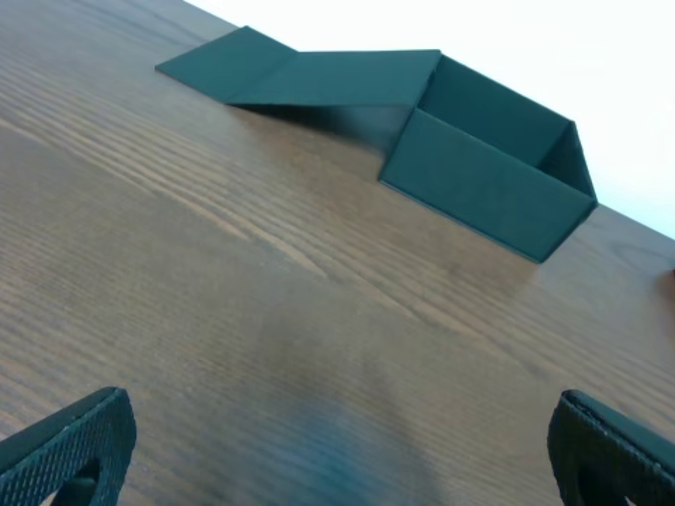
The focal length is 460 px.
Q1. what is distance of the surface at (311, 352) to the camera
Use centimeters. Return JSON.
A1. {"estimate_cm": 27.9}

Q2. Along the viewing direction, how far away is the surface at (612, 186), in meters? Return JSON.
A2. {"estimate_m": 0.600}

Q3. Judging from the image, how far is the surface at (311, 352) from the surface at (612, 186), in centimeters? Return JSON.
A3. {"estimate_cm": 51.9}

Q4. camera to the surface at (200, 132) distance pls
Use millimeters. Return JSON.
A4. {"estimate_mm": 393}

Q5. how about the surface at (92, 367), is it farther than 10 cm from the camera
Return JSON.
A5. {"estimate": true}

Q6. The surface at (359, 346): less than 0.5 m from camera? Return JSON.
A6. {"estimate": true}

